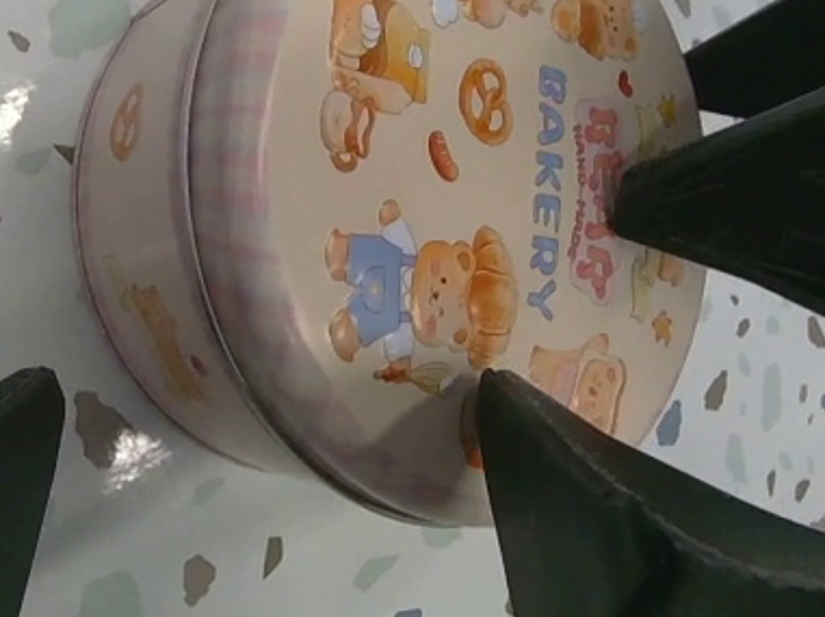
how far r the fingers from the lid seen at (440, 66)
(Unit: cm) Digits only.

6.4

